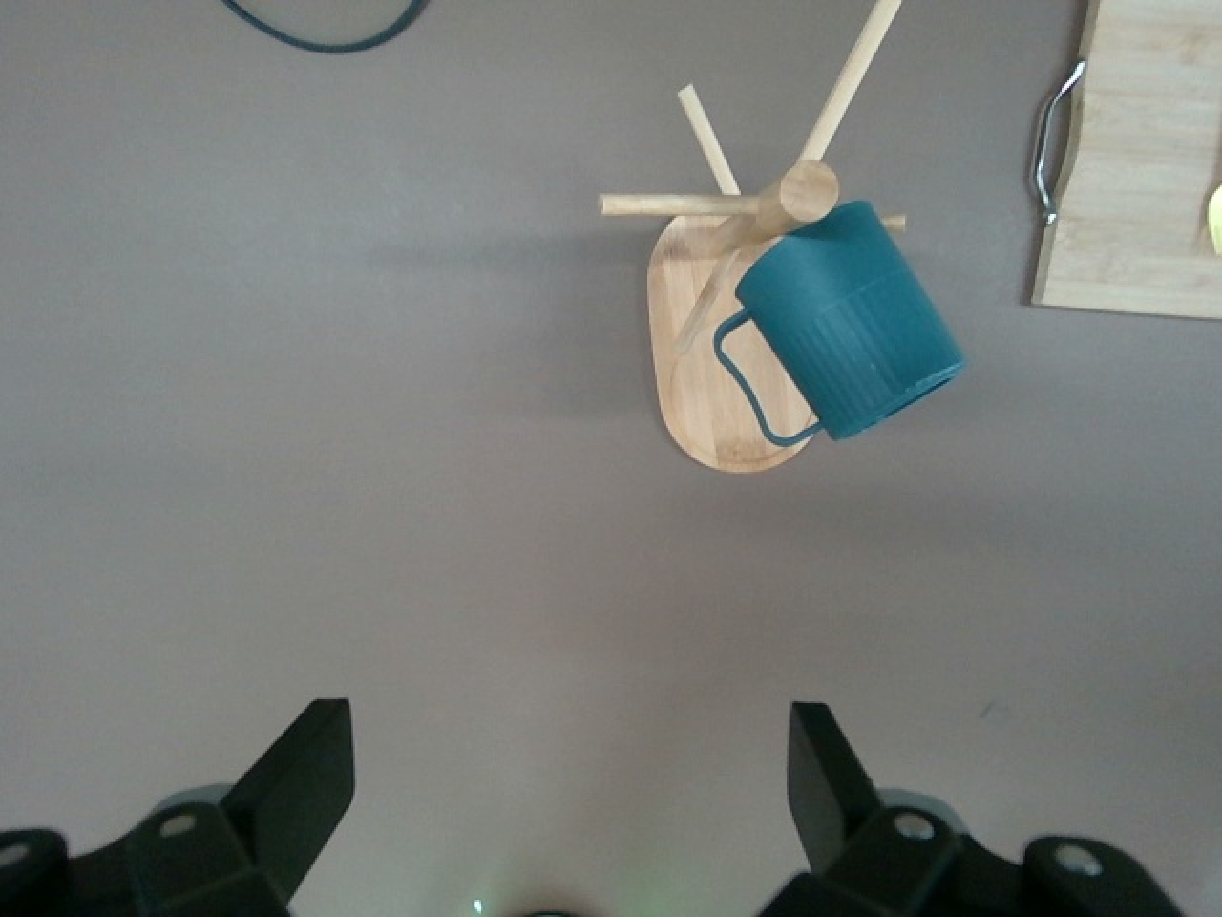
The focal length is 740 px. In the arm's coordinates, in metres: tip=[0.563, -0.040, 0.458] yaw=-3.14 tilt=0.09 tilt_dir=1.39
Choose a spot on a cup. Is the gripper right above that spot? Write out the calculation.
Cup: pixel (833, 297)
Spot straight below the gripper: (614, 442)
Error right in the image ≈ 0.110 m
Error up in the image ≈ 0.106 m
Image right, in the arm's axes = (cos(yaw), sin(yaw)) = (cos(-3.14), sin(-3.14)) = (-1.000, -0.002)
Image up, in the arm's axes = (-sin(yaw), cos(yaw)) = (0.002, -1.000)
Move = error right × image right + error up × image up = 0.110 × (-1.000, -0.002) + 0.106 × (0.002, -1.000) = (-0.110, -0.106) m
Goal = tip + move = (0.563, -0.040) + (-0.110, -0.106) = (0.453, -0.146) m
Distance to move = √((-0.110)² + (-0.106)²) = 0.153 m
Lined up (within 0.02 m)? 0.153 ≥ 0.02, so no
